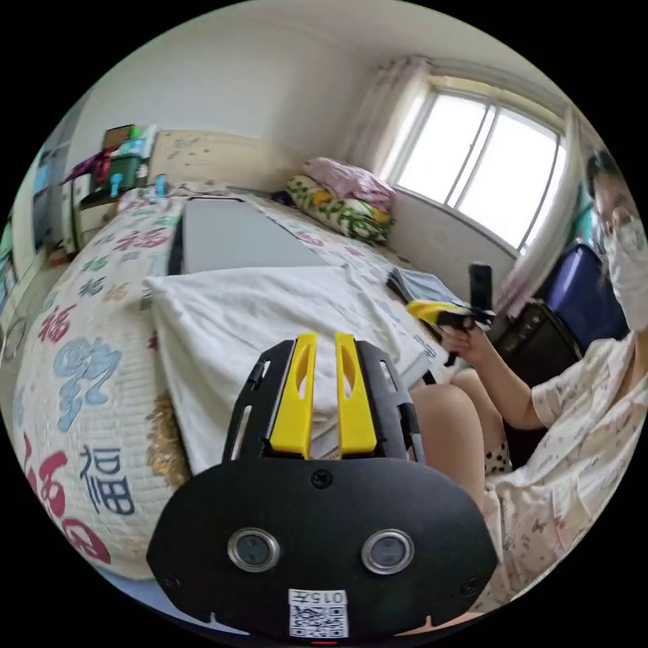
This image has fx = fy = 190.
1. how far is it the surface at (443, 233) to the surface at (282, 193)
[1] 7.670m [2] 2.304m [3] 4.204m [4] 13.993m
2
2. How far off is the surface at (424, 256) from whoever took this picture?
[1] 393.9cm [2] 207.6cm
2
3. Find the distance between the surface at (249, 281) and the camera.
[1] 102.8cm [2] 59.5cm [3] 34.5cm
2
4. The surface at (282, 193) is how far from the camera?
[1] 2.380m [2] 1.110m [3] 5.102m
1
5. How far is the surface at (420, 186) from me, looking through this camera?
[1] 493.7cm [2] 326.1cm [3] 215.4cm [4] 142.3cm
3
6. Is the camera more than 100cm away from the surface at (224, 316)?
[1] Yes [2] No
2
